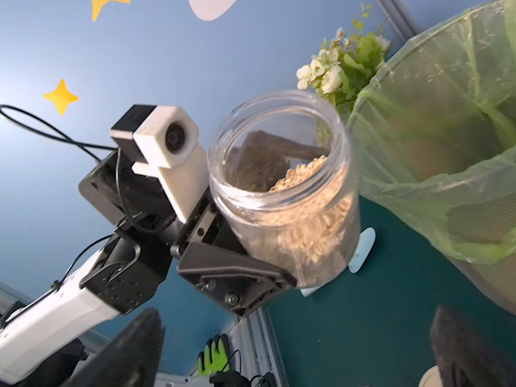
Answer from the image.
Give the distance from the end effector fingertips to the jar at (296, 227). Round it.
About 0.07 m
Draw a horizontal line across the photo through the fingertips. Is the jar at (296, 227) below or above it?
Above
